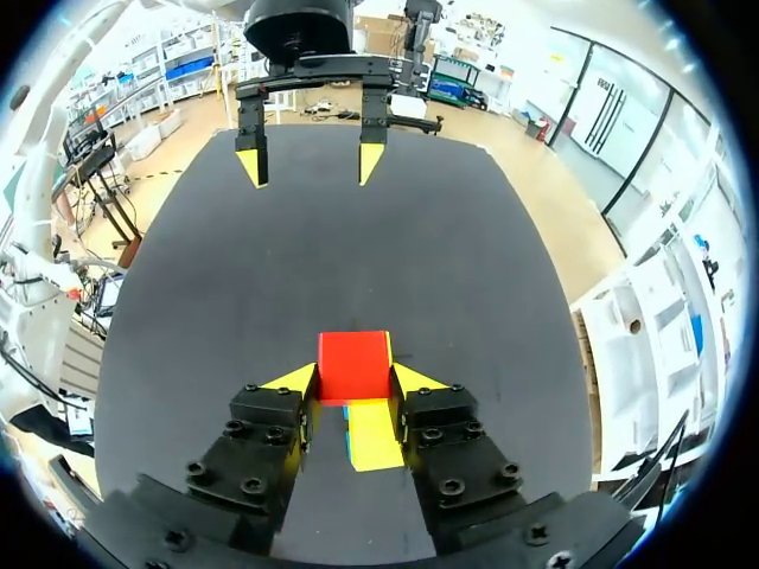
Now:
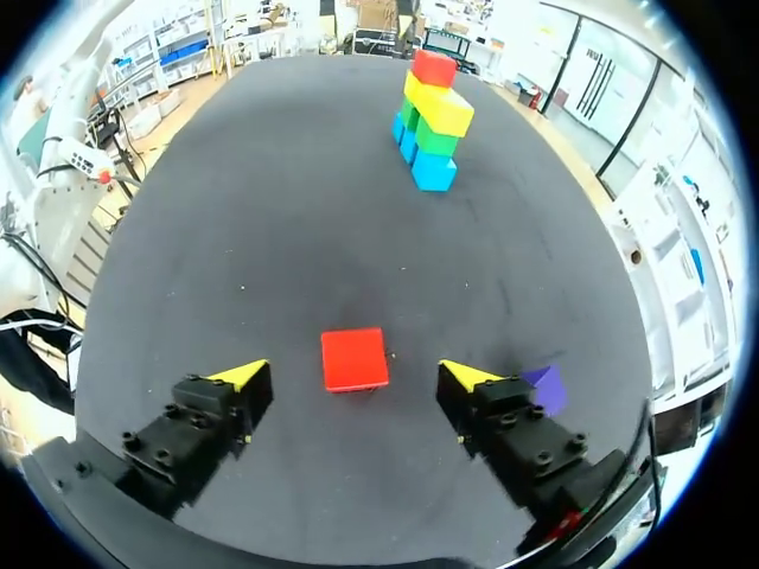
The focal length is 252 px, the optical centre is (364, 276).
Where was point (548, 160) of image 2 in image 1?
[547, 325]
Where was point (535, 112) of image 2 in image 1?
[542, 144]
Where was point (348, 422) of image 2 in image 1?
out of view
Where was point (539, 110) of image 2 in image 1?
[546, 143]
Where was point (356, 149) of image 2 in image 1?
hidden
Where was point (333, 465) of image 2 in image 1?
out of view
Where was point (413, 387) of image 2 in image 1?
out of view
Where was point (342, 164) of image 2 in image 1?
hidden
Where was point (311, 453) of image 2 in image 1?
out of view
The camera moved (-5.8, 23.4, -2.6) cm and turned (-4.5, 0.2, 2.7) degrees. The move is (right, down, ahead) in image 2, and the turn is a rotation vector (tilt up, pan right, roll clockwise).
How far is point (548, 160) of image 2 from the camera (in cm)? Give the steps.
Match in image 1: (547, 325)
Lens distortion: too large to triangulate
Depth by eye ≈ 30.9 cm
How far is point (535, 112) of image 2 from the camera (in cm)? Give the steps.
Match in image 1: (542, 144)
Lens distortion: too large to triangulate
Depth by eye ≈ 272.2 cm
